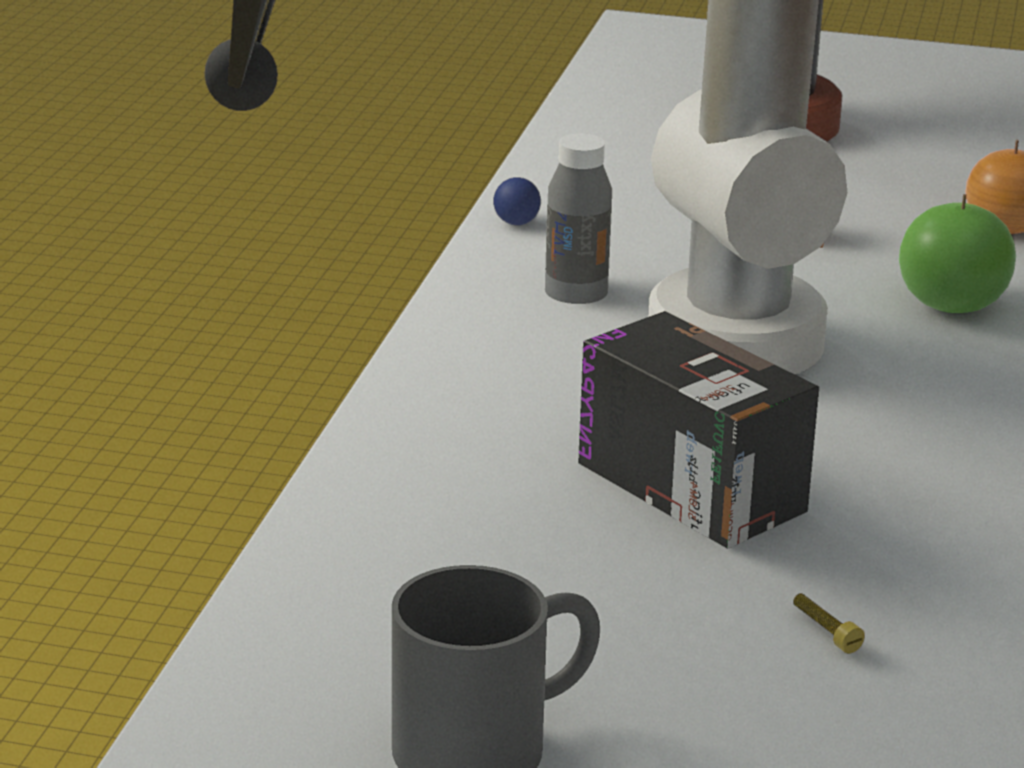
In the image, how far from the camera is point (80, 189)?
138.26 inches

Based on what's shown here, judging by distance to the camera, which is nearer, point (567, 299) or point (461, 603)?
point (461, 603)

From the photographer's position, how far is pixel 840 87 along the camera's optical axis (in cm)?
195.2

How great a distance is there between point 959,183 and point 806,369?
13.78 inches

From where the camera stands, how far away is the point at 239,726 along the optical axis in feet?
3.725

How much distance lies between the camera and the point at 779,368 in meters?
1.309

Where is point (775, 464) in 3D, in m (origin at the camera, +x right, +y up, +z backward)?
(0.145, -0.044, -1.291)

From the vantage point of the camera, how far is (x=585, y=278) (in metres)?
1.559

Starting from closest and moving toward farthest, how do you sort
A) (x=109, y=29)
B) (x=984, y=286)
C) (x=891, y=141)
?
(x=984, y=286), (x=891, y=141), (x=109, y=29)

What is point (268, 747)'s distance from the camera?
44.13 inches

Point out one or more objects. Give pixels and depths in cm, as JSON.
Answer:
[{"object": "ball", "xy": [517, 201], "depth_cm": 166.0}, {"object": "mug", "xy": [477, 683], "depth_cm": 106.3}]

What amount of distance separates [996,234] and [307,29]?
2.790 metres

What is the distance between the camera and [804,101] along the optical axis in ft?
4.666

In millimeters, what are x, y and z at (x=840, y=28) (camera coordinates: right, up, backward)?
(596, 645, -4256)

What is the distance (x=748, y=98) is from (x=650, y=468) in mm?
242

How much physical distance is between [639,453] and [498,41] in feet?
9.510

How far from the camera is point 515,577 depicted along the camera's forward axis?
1.109 metres
